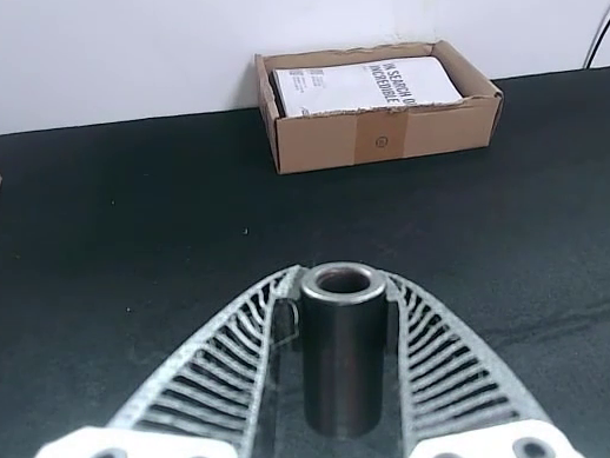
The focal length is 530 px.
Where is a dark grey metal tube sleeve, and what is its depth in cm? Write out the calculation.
Position in the image: (342, 369)
Edge pixels: (343, 263), (343, 438)
Apparent size = 438 - 263 = 175 px
Physical size ≈ 4.1 cm
Depth = focal length · physical size / apparent size = 530 · 4.1 / 175 = 12.4 cm
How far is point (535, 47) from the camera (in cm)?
55.2
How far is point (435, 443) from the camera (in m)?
0.075
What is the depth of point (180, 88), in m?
0.456
